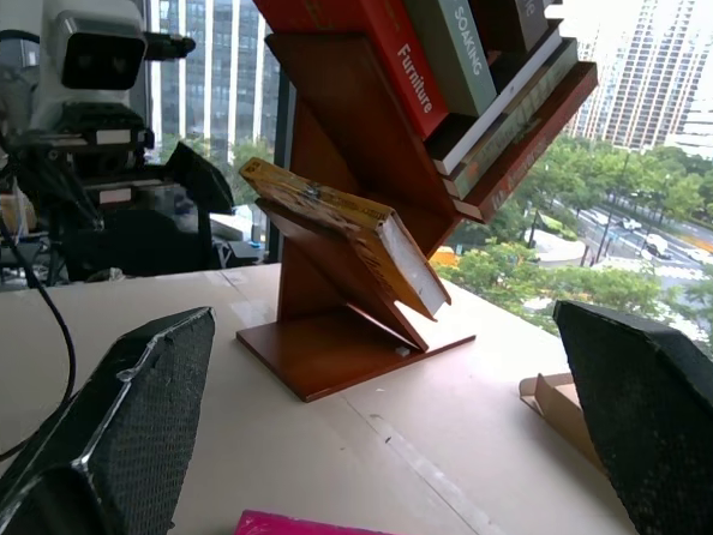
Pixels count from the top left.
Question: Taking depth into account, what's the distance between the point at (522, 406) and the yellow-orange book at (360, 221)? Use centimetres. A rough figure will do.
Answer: 29 cm

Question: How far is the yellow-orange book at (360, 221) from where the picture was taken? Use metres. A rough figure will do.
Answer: 0.34 m

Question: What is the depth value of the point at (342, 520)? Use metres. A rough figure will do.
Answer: 0.34 m

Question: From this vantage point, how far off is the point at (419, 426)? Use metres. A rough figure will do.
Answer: 0.45 m

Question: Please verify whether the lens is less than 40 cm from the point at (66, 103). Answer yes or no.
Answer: Yes

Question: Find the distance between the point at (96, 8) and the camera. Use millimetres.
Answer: 247 mm

